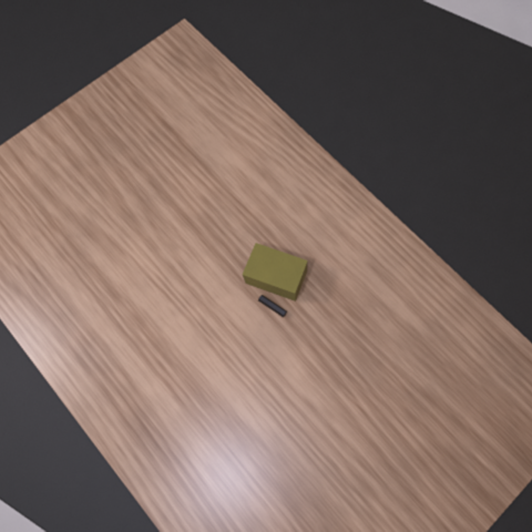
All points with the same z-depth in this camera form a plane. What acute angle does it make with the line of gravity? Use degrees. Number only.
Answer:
71
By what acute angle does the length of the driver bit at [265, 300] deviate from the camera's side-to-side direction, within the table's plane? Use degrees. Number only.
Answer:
36
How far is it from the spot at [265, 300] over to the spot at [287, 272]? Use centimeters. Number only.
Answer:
4
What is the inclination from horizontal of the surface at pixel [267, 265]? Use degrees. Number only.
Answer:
0
